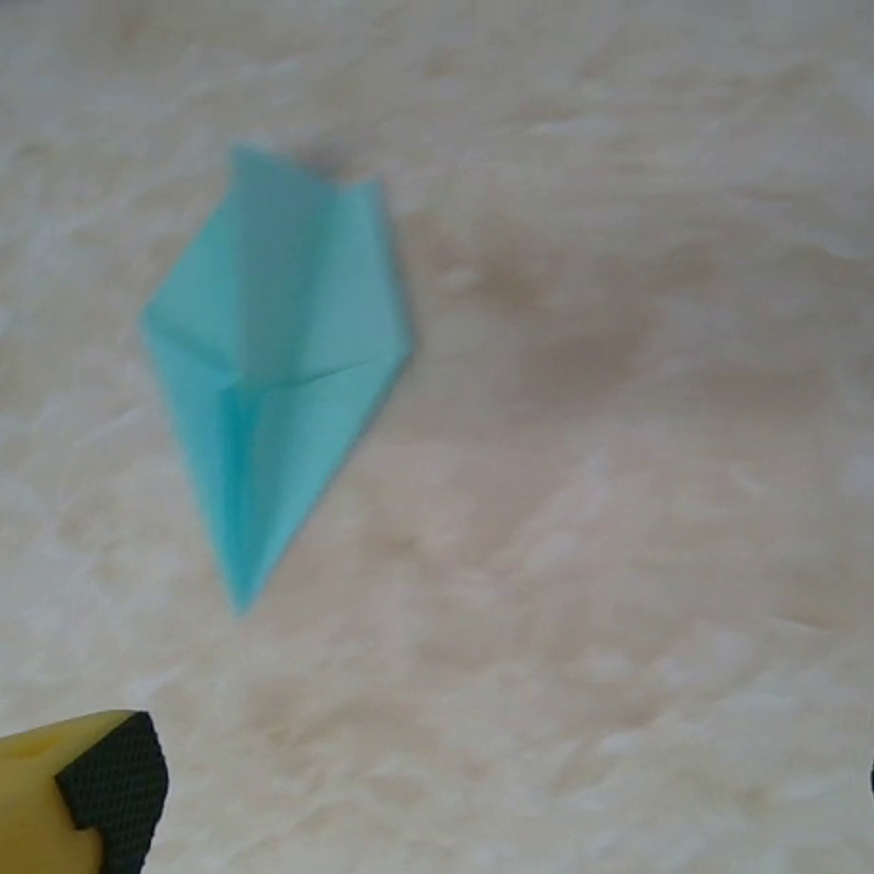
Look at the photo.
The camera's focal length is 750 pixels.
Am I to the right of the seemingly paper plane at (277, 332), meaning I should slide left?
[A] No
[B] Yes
[B] Yes
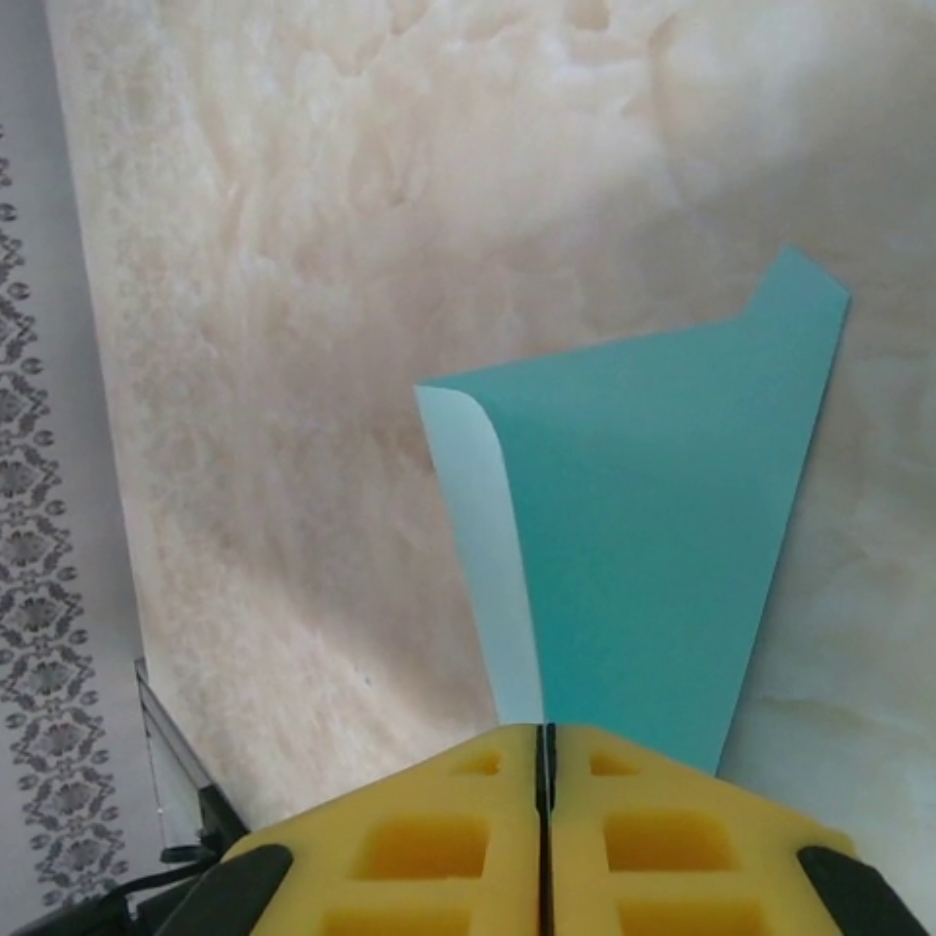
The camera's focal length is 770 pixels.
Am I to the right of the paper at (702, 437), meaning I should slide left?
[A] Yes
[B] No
[B] No
